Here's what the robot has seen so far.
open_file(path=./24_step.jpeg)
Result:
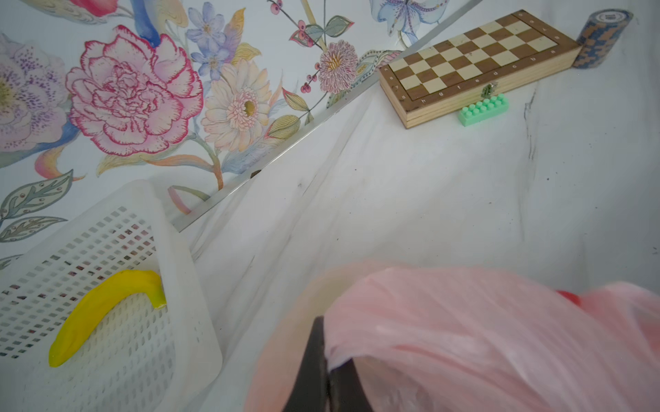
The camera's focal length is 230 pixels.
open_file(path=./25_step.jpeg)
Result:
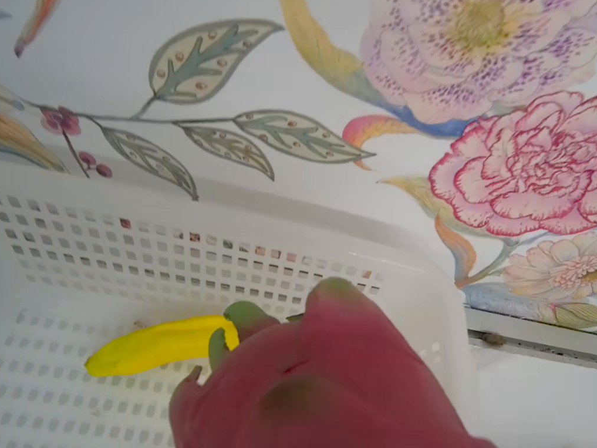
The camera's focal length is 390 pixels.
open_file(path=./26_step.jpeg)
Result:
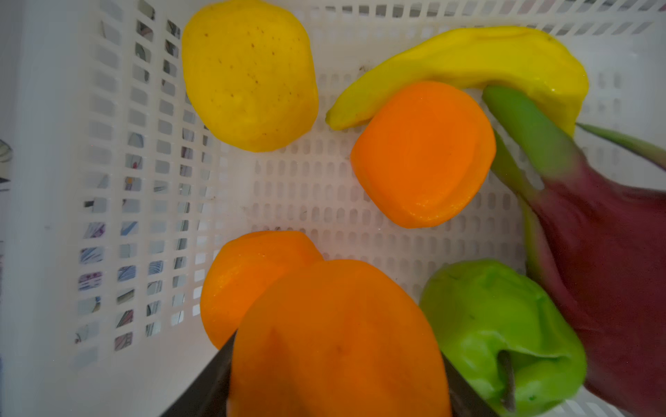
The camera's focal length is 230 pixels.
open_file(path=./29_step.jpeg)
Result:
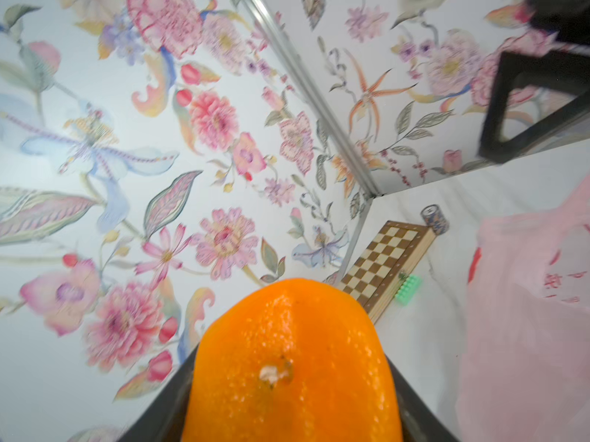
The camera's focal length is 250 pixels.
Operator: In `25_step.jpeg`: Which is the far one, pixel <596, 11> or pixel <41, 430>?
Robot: pixel <41, 430>
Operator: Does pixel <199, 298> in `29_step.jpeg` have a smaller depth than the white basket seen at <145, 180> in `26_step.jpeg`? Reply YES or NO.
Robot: NO
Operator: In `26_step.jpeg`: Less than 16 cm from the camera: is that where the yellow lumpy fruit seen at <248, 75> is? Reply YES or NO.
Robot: YES
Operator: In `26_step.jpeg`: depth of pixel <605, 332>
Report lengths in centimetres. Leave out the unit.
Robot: 9.6
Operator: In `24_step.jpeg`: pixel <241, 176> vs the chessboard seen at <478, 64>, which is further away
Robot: pixel <241, 176>
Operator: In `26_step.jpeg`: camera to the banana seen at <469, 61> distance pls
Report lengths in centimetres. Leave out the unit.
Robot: 13.4
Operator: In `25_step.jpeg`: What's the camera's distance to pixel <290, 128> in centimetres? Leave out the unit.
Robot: 26.0
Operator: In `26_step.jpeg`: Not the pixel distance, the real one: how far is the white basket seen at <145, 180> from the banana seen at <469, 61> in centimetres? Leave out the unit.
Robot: 18.8
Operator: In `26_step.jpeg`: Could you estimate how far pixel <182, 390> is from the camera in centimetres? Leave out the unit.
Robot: 14.7
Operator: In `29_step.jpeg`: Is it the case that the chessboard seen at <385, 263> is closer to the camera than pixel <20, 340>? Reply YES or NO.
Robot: NO
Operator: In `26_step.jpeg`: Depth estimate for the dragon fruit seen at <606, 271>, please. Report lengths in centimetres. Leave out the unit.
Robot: 9.8
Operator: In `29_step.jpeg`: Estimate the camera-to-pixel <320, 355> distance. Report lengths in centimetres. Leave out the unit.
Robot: 6.6
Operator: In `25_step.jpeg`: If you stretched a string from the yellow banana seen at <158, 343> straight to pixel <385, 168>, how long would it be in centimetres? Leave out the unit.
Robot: 19.2
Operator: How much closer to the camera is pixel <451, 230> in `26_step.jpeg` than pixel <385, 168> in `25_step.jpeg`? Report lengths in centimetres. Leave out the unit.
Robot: 10.8
